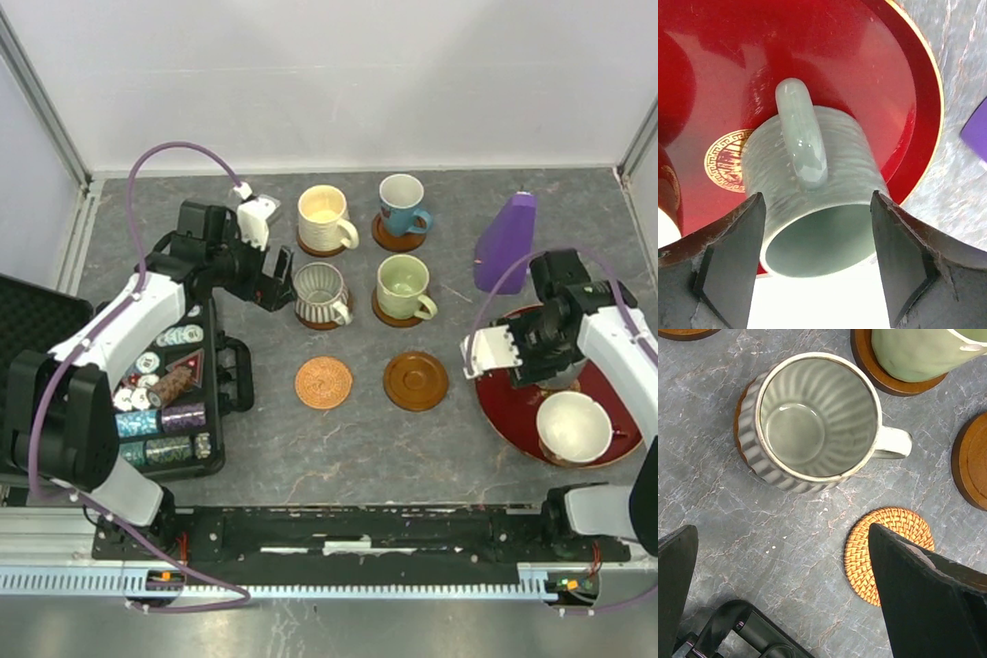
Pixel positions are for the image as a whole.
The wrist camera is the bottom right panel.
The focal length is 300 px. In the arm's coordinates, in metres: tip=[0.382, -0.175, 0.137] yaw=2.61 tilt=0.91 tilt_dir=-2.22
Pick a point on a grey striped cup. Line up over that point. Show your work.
Grey striped cup: at (812, 418)
Going straight down, the gripper lands at: (762, 517)
Gap right in the image ≈ 0.044 m
Gap up in the image ≈ 0.089 m
Image right, in the arm's axes = (cos(yaw), sin(yaw)) = (cos(2.61), sin(2.61)) = (-0.862, 0.507)
Image up, in the arm's axes = (-sin(yaw), cos(yaw)) = (-0.507, -0.862)
Move = gap right · image right + gap up · image up = 0.044 · (-0.862, 0.507) + 0.089 · (-0.507, -0.862) = (-0.083, -0.054) m
Goal = tip + move = (0.382, -0.175) + (-0.083, -0.054) = (0.299, -0.229) m
Length of the move = √((-0.083)² + (-0.054)²) = 0.099 m
Lined up already (within 0.02 m)? 0.099 ≥ 0.02, so no
